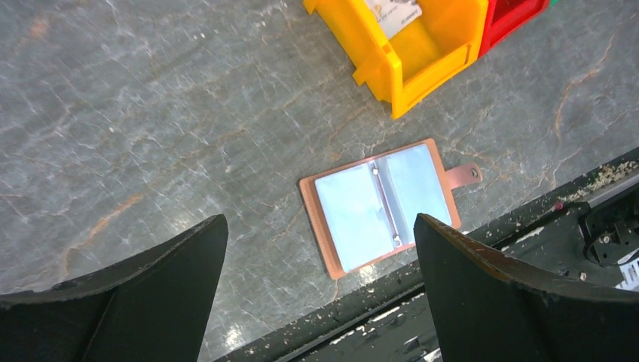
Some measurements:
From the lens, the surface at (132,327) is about 7.6 cm away.
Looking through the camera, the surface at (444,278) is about 11.4 cm away.
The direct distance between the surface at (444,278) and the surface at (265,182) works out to 23.0 cm.
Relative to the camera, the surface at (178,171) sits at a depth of 30.0 cm.
